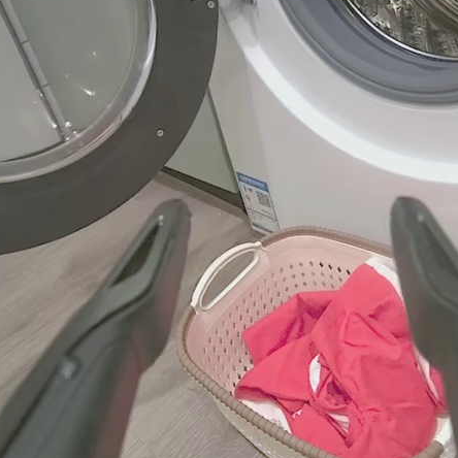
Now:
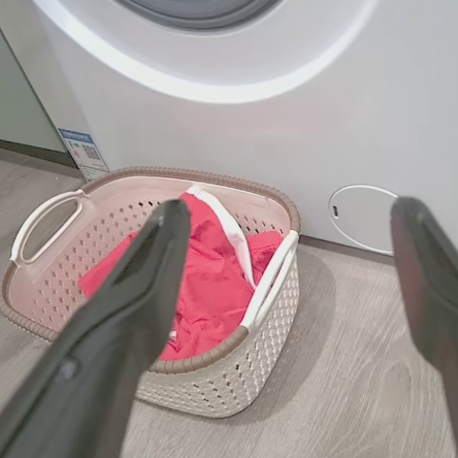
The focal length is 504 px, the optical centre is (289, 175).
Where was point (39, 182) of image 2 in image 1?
[202, 215]
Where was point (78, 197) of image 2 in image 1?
[256, 249]
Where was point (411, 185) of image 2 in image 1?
out of view
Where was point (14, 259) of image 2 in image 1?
[194, 305]
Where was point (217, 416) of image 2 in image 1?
out of view
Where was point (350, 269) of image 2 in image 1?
out of view
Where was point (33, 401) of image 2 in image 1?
on the gripper
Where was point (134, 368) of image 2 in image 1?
on the gripper
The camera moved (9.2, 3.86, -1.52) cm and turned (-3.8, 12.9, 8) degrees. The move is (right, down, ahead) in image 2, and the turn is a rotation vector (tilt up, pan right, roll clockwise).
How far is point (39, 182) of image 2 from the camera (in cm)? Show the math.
Same point in image 1: (202, 215)
Lens distortion: small
With the camera's turn undone = (202, 215) rotated by (3.8, -12.9, -8) degrees = (84, 204)
Disparity in x = 84 - 39 = 45 px
Pixels from centre = 84 - 289 = -205 px
Depth = (focal length × move right - pixels from centre × move ahead) / disparity = (504 × 9.2 - (-205) × (-1.52)) / 45 = (4636.8 - 311.6) / 45 = 4325.2 / 45 = 96.1 cm
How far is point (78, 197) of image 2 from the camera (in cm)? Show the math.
Same point in image 1: (256, 249)
Lens distortion: small
With the camera's turn undone = (256, 249) rotated by (3.8, -12.9, -8) degrees = (148, 229)
Disparity in x = 148 - 78 = 70 px
Pixels from centre = 148 - 289 = -141 px
Depth = (focal length × move right - pixels from centre × move ahead) / disparity = (504 × 9.2 - (-141) × (-1.52)) / 70 = (4636.8 - 214.32) / 70 = 4422.48 / 70 = 63.2 cm
